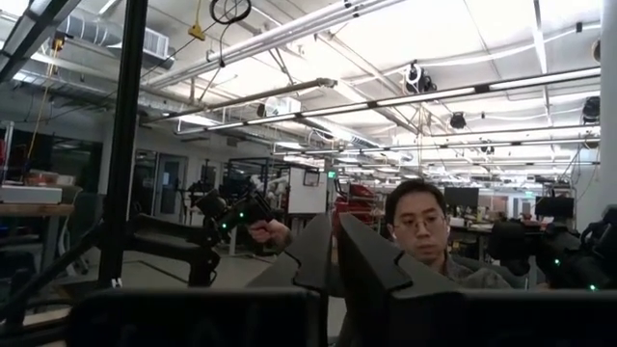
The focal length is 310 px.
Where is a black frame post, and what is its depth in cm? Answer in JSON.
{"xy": [129, 78], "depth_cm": 73.1}
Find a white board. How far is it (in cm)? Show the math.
Position in the image: (307, 197)
Endpoints: (290, 190), (326, 192)
Size in pixels = sqrt((326 - 290)^2 + (192 - 190)^2) = 36 px
Physical size: about 67.9 cm
Depth = focal length * physical size / size in pixels = 310 * 67.9 / 36 = 584.7 cm
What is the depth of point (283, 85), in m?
4.560
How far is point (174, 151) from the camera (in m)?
5.223
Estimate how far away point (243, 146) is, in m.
5.606
